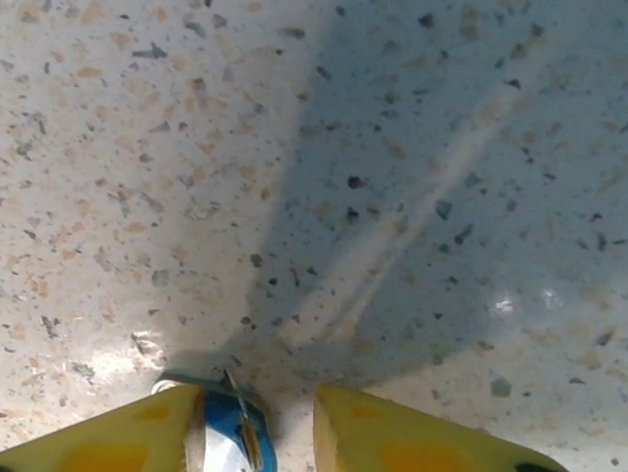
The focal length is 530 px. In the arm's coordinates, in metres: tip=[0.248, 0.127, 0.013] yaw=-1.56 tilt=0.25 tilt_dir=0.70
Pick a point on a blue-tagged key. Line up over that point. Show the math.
Blue-tagged key: pixel (229, 468)
Where the gripper would land: (262, 398)
Error right in the image ≈ -0.006 m
Error up in the image ≈ -0.015 m
Image right, in the arm's axes = (cos(yaw), sin(yaw)) = (cos(-1.56), sin(-1.56)) = (0.011, -1.000)
Image up, in the arm's axes = (-sin(yaw), cos(yaw)) = (1.000, 0.011)
Move = error right × image right + error up × image up = -0.006 × (0.011, -1.000) + (-0.015) × (1.000, 0.011) = (-0.015, 0.006) m
New position = tip + move = (0.248, 0.127) + (-0.015, 0.006) = (0.233, 0.133) m
Distance to move = √((-0.015)² + 0.006²) = 0.016 m
Already lined up (within 0.02 m)? 0.016 < 0.02, so yes
